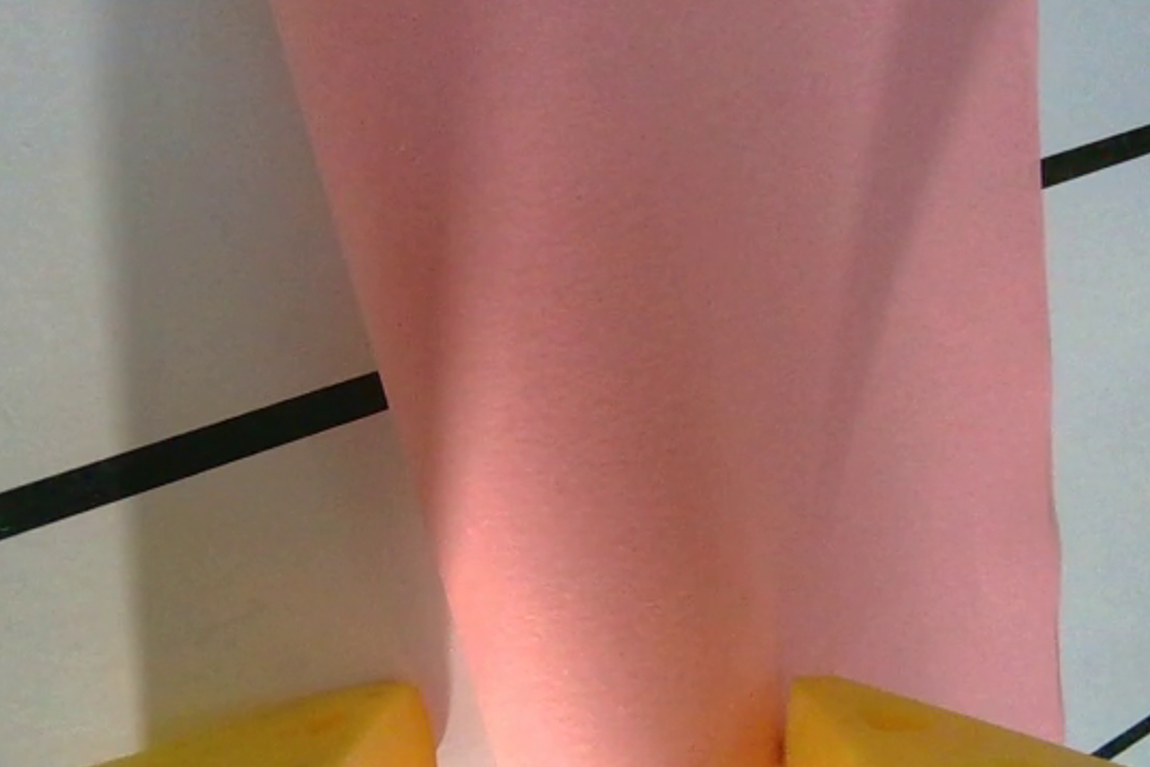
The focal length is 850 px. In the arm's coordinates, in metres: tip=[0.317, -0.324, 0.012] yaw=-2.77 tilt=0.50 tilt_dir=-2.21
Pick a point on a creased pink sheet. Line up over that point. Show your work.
Creased pink sheet: pixel (678, 157)
Going straight down, the gripper lands at: (590, 710)
Error right in the image: about 0.011 m
Error up in the image: about 0.060 m
Image right, in the arm's axes = (cos(yaw), sin(yaw)) = (cos(-2.77), sin(-2.77)) = (-0.932, -0.363)
Image up, in the arm's axes = (-sin(yaw), cos(yaw)) = (0.363, -0.932)
Move = error right * image right + error up * image up = 0.011 * (-0.932, -0.363) + 0.060 * (0.363, -0.932) = (0.012, -0.060) m
Target = tip + move = (0.317, -0.324) + (0.012, -0.060) = (0.329, -0.384) m
Length of the move = sqrt(0.012^2 + (-0.060)^2) = 0.061 m
Lined up before moving (within 0.02 m)? 0.061 >= 0.02, so no
